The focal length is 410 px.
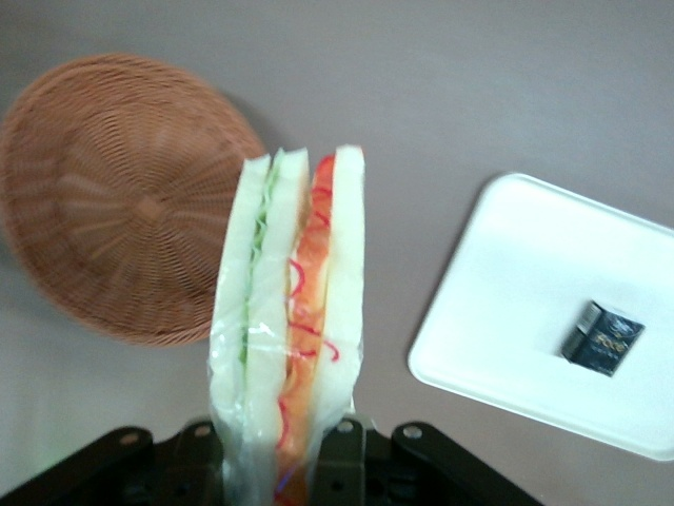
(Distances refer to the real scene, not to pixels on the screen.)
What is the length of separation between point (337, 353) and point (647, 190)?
456 mm

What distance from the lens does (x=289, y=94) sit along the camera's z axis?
415 millimetres

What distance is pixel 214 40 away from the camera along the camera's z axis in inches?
15.89

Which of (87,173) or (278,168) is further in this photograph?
(87,173)

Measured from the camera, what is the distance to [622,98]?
0.401m

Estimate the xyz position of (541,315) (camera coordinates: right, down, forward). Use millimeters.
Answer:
(234, 66, 471)

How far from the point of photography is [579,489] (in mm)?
543

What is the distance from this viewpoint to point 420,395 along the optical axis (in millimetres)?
513

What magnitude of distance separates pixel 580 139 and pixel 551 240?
107 millimetres

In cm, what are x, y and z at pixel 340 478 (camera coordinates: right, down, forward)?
(0.0, 4.7, 8.7)

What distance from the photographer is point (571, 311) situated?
0.468 meters

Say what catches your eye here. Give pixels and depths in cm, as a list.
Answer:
- basket (120, 195): 44.2 cm
- sandwich (285, 336): 11.6 cm
- small black box (601, 336): 44.7 cm
- tray (527, 306): 46.9 cm

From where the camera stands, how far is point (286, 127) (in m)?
0.425

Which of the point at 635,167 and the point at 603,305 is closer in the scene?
the point at 635,167

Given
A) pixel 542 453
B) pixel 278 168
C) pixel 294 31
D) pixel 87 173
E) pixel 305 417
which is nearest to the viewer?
pixel 305 417

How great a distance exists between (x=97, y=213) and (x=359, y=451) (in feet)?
1.484

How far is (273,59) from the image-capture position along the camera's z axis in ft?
1.333

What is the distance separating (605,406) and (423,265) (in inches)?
11.64
